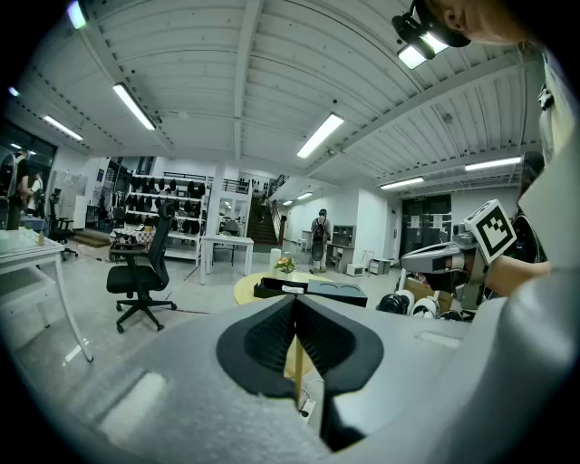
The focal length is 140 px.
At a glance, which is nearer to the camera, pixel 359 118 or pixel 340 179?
pixel 359 118

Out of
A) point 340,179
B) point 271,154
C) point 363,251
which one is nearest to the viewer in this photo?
point 271,154

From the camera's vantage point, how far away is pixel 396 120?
1.346m

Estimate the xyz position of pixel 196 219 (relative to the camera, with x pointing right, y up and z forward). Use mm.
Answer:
(-2025, 205, 2562)

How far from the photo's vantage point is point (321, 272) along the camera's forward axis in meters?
3.306

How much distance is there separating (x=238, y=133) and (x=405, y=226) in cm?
612.1

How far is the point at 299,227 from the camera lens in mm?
5225

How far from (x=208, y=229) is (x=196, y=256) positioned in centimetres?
71.5

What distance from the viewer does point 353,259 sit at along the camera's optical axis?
356.3 cm

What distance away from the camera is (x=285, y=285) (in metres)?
0.638

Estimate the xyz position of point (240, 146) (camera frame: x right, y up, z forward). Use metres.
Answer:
(-1.163, 1.888, 2.731)

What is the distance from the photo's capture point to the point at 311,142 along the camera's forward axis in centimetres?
202.9

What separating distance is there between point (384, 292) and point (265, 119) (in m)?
3.975

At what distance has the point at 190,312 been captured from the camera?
117.2cm

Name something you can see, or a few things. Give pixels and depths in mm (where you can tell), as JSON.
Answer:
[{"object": "ribbed white ceiling", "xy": [227, 82]}, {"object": "black office chair", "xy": [140, 276]}, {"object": "white desk", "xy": [227, 243], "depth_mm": 1981}]

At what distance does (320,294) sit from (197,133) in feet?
12.141

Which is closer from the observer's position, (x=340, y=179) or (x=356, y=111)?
(x=356, y=111)

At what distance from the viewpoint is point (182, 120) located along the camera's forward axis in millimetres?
1793
